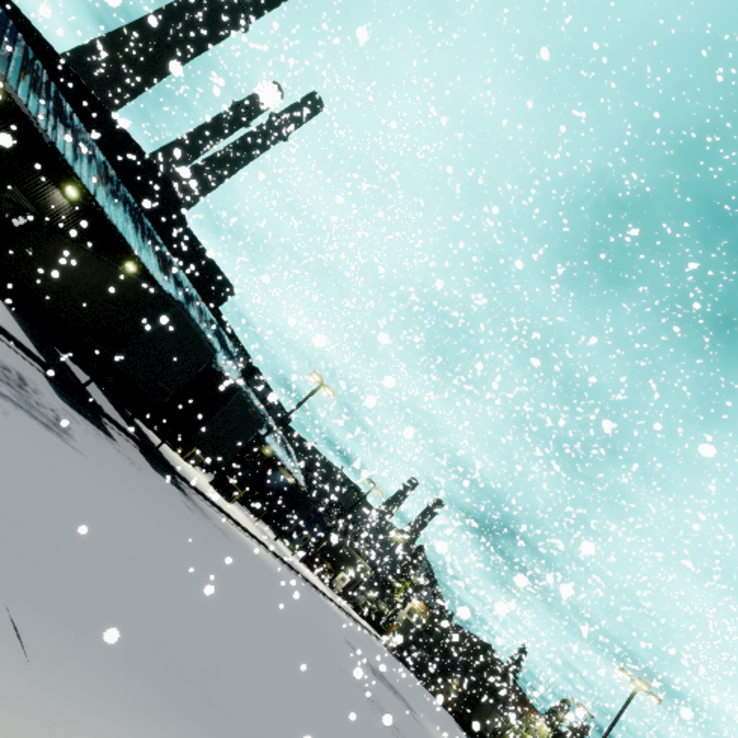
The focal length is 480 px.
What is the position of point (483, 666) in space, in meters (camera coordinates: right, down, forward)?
(16.13, 42.21, 64.67)

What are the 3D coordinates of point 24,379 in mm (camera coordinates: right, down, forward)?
(-8964, 349, 12679)

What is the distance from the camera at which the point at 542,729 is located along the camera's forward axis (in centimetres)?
5876

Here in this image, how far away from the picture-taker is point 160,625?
6940 millimetres

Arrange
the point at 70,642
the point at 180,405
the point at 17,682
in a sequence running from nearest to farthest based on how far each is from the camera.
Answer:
the point at 17,682
the point at 70,642
the point at 180,405

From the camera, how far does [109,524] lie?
8.79 m

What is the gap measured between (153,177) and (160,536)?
79.7 ft

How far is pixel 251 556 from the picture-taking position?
70.9ft

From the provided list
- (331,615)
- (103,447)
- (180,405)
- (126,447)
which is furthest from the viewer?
(331,615)

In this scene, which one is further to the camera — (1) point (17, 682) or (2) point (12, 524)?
(2) point (12, 524)

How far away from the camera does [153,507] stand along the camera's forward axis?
42.4ft

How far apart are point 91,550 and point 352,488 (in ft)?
175

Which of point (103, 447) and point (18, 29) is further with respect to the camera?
point (18, 29)

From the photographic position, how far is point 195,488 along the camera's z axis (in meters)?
22.8

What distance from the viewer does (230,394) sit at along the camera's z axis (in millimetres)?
19892

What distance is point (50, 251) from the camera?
791 inches

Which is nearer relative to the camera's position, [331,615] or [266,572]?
[266,572]

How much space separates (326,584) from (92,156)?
40.7 metres

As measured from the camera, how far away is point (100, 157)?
1018 inches

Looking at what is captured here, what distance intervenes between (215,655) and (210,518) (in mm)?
13577

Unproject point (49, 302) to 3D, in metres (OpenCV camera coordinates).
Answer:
(-11.54, -2.28, 17.78)

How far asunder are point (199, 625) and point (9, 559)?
4.20 meters

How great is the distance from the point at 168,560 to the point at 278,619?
635 centimetres
